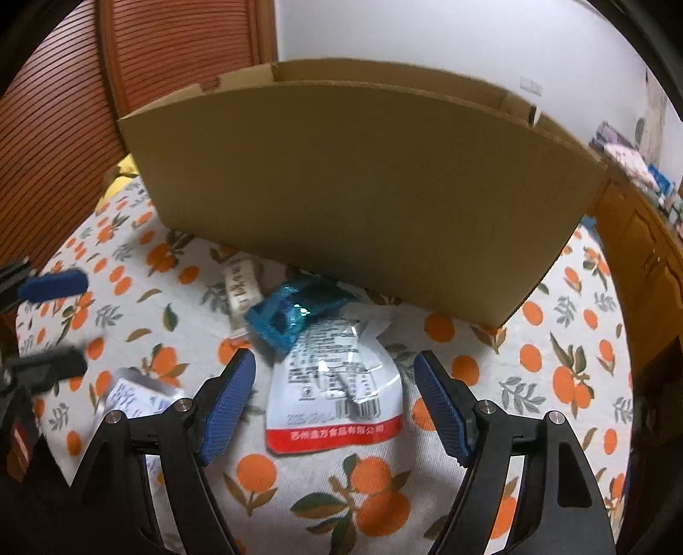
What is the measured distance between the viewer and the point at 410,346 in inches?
5.63

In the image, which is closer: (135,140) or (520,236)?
(520,236)

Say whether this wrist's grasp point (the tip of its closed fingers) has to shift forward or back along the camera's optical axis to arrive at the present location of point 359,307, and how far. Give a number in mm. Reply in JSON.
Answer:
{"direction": "forward", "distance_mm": 26}

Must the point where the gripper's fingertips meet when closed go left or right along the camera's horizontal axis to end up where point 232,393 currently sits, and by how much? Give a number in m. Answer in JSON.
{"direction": "left", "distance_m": 0.040}

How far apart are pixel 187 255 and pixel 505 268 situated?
0.222 m

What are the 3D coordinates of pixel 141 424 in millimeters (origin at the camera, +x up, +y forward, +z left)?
(-47, 60, 64)

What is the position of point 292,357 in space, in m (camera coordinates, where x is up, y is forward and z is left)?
(-0.037, 0.125, 0.021)

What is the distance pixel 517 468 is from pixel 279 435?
0.130m

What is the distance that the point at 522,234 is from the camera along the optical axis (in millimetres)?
90

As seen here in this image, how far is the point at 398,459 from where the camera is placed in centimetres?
10.4

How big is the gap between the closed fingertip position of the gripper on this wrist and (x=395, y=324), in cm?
4.3

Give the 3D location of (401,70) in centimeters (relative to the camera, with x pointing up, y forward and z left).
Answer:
(24.0, 21.8, -7.6)

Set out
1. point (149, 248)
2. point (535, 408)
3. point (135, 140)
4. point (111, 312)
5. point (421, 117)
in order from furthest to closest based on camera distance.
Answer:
point (149, 248) → point (111, 312) → point (135, 140) → point (535, 408) → point (421, 117)

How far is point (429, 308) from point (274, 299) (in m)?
0.093

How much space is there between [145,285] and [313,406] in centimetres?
16.6

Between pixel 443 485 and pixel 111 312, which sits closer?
pixel 443 485

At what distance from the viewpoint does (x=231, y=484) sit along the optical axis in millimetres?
94

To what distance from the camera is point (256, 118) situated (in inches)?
3.81

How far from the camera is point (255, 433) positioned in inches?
4.46

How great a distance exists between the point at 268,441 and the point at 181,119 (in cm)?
17.3

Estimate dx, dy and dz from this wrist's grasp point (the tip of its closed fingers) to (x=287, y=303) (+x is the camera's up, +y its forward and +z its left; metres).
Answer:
(0.026, 0.005, 0.025)

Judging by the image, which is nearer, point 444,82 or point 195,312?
point 195,312

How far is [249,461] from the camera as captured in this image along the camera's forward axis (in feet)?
0.339

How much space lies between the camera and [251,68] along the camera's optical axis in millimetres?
229

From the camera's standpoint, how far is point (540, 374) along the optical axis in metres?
0.123

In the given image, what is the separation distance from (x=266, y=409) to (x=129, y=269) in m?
0.186

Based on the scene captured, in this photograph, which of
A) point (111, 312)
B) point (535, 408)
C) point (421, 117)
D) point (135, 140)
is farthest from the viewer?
point (111, 312)
